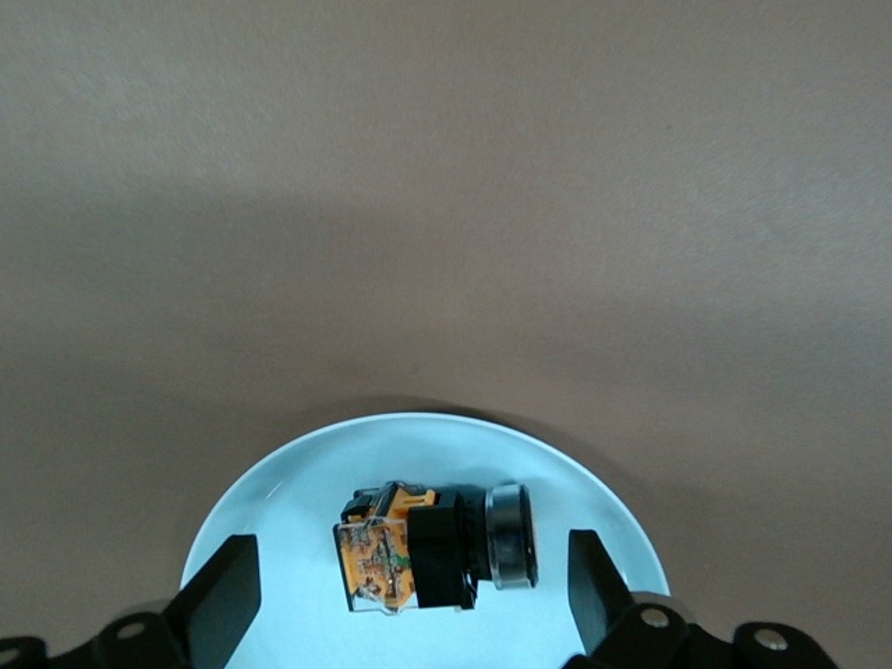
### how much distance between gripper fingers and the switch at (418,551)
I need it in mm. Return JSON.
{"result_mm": 17}

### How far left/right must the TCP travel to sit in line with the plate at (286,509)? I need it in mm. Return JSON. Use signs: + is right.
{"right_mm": -53}

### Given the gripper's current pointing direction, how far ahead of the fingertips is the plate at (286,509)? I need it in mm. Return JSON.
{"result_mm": 43}

